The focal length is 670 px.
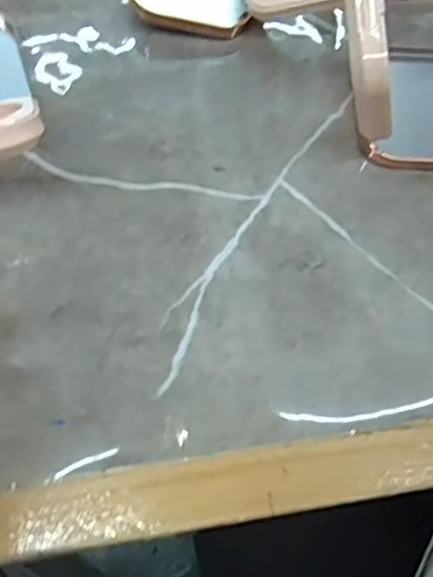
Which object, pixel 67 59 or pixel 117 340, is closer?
pixel 117 340

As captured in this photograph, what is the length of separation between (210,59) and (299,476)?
24.3 cm

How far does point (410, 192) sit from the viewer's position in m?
0.383

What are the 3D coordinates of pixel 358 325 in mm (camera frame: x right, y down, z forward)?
(74, 19, 358)

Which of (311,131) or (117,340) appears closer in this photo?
(117,340)

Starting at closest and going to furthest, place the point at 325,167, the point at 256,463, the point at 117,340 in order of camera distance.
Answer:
the point at 256,463
the point at 117,340
the point at 325,167

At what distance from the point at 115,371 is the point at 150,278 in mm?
51

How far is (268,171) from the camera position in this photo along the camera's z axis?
1.250 feet

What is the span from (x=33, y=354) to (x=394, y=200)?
0.214 metres

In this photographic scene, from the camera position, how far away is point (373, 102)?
12.59 inches

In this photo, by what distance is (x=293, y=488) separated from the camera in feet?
1.018

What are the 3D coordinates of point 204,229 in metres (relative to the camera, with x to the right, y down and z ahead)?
(-0.007, -0.033, 0.367)

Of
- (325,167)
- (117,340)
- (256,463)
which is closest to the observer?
(256,463)

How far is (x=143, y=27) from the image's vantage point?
15.72 inches

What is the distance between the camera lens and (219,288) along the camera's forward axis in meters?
0.358

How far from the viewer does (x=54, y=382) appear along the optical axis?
339 millimetres

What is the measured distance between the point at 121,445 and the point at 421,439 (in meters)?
0.141

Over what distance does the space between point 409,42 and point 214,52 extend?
12.1 centimetres

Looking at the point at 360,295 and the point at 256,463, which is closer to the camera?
the point at 256,463

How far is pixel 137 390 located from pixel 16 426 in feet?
0.199

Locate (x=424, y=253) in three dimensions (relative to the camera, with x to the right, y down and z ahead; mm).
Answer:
(114, -20, 371)

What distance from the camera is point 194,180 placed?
376mm

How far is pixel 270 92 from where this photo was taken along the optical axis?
0.394 metres
